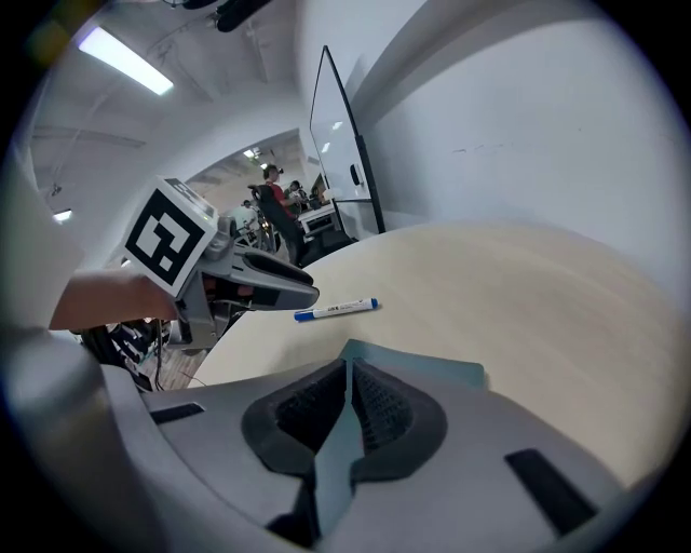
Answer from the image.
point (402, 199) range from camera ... 111 centimetres
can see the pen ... true
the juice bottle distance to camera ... juice bottle not visible
